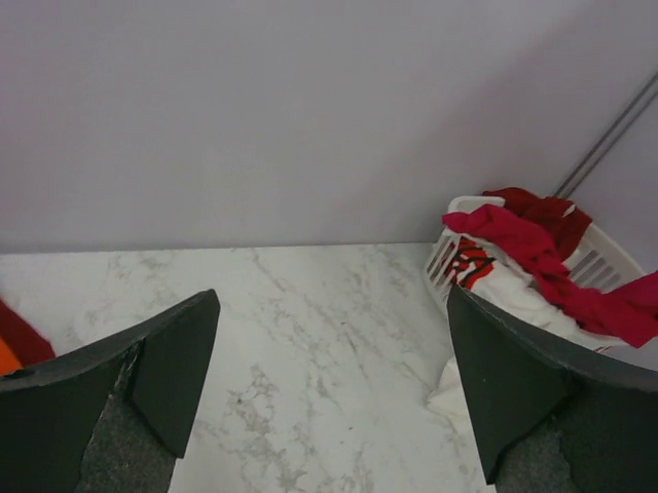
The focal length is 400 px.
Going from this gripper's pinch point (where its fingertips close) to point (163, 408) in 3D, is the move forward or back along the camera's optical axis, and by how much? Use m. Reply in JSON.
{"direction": "back", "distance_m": 0.046}

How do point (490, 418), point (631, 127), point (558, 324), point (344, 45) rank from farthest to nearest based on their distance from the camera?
point (631, 127), point (558, 324), point (344, 45), point (490, 418)

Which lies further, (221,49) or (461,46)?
(461,46)

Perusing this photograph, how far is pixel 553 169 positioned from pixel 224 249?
69.0 centimetres

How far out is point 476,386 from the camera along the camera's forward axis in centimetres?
12.1

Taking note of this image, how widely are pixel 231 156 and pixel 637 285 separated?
1.815 ft

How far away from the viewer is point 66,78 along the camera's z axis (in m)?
0.42

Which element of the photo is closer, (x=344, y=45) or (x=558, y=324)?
(x=344, y=45)

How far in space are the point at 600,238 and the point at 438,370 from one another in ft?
1.56

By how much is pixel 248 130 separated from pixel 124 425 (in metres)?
0.50

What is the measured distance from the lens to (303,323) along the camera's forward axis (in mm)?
612

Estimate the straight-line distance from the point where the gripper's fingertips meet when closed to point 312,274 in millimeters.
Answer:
544

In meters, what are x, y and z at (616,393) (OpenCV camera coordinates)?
(0.043, 0.022, 0.061)

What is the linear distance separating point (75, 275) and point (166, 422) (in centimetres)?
53.4

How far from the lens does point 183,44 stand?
434 mm

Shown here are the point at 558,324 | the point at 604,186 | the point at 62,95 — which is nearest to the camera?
the point at 62,95

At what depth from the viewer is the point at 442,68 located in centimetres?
56.9

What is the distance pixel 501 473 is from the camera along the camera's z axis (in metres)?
0.10

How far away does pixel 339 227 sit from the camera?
74.4cm

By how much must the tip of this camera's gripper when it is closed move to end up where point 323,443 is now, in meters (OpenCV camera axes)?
(-0.013, 0.221, 0.341)

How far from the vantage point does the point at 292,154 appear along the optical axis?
1.931ft

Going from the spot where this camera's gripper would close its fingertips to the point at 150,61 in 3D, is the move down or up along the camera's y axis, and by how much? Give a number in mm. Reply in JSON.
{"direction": "up", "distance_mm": 221}

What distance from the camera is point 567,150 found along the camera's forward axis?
811 mm

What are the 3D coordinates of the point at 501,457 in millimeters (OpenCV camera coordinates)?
(43, 54, 103)

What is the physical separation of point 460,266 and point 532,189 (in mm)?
397

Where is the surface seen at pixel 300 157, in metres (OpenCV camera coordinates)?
(-0.051, -0.134, 0.598)
